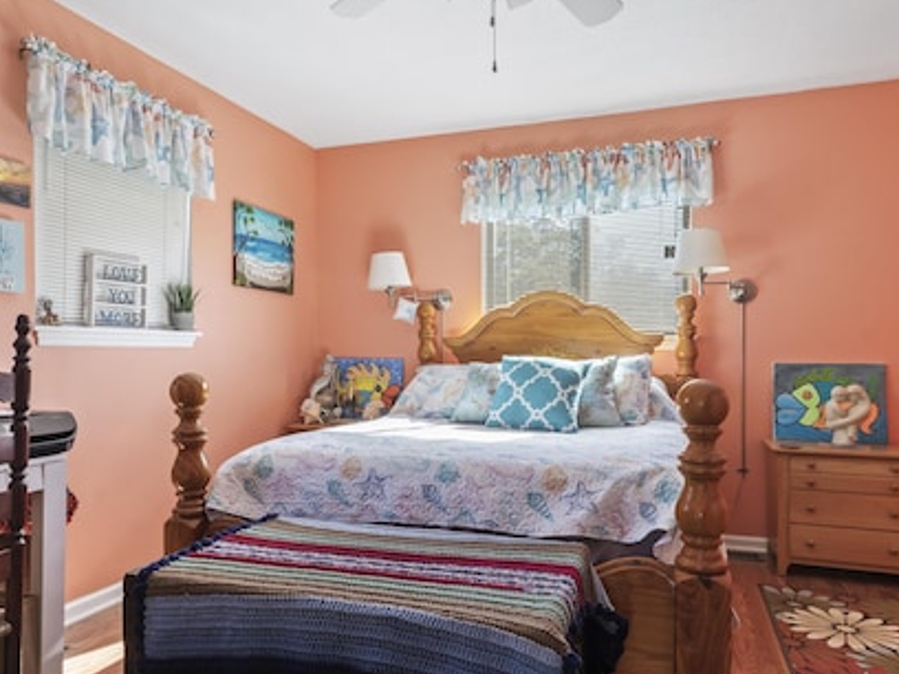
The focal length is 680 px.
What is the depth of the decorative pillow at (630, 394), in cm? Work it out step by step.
Edges: (633, 355), (629, 425)
True size ~ 34.3 cm
Apparent size = sqrt((633 - 629)**2 + (425 - 355)**2) = 70 px
Depth = focal length * true size / apparent size = 680 * 34.3 / 70 = 333.2 cm
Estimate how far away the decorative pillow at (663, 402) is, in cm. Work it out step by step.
Edges: (654, 375), (656, 420)
True size ~ 22.9 cm
Apparent size = sqrt((656 - 654)**2 + (420 - 375)**2) = 45 px
Depth = focal length * true size / apparent size = 680 * 22.9 / 45 = 346.0 cm
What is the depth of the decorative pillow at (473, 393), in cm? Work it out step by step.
Edges: (487, 363), (467, 423)
True size ~ 32.1 cm
Apparent size = sqrt((487 - 467)**2 + (423 - 363)**2) = 63 px
Depth = focal length * true size / apparent size = 680 * 32.1 / 63 = 346.5 cm
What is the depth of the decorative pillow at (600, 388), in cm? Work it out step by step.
Edges: (594, 359), (601, 427)
True size ~ 33.0 cm
Apparent size = sqrt((601 - 594)**2 + (427 - 359)**2) = 68 px
Depth = focal length * true size / apparent size = 680 * 33.0 / 68 = 330.0 cm
